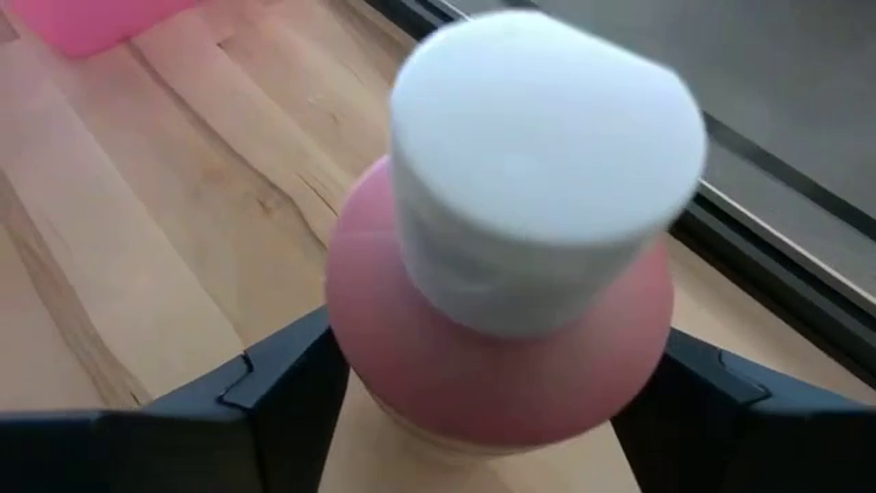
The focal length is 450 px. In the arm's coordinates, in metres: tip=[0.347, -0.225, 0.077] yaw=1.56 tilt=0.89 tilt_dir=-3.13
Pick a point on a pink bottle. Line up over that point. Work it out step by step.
Pink bottle: pixel (500, 285)
Where the gripper would land: (478, 317)
Error right in the image ≈ -0.002 m
Error up in the image ≈ -0.020 m, after correcting for the viewing angle (in raw pixels, the point is above the landing spot)
Image right, in the arm's axes = (cos(yaw), sin(yaw)) = (cos(1.56), sin(1.56)) = (0.011, 1.000)
Image up, in the arm's axes = (-sin(yaw), cos(yaw)) = (-1.000, 0.011)
Move = error right * image right + error up * image up = -0.002 * (0.011, 1.000) + (-0.020) * (-1.000, 0.011) = (0.020, -0.002) m
Target = tip + move = (0.347, -0.225) + (0.020, -0.002) = (0.367, -0.227) m
Length of the move = sqrt(0.020^2 + (-0.002)^2) = 0.02010 m
Lined up to begin with (within 0.02 m)? 0.02010 >= 0.02, so no
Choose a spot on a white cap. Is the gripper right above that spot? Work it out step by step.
White cap: pixel (549, 132)
Where the gripper would land: (478, 317)
Error right in the image ≈ 0.001 m
Error up in the image ≈ -0.011 m, after correcting for the viewing angle (in raw pixels, the point is above the landing spot)
Image right, in the arm's axes = (cos(yaw), sin(yaw)) = (cos(1.56), sin(1.56)) = (0.011, 1.000)
Image up, in the arm's axes = (-sin(yaw), cos(yaw)) = (-1.000, 0.011)
Move = error right * image right + error up * image up = 0.001 * (0.011, 1.000) + (-0.011) * (-1.000, 0.011) = (0.011, 0.001) m
Target = tip + move = (0.347, -0.225) + (0.011, 0.001) = (0.358, -0.224) m
Length of the move = sqrt(0.011^2 + 0.001^2) = 0.011 m
Lined up (within 0.02 m)? 0.011 < 0.02, so yes
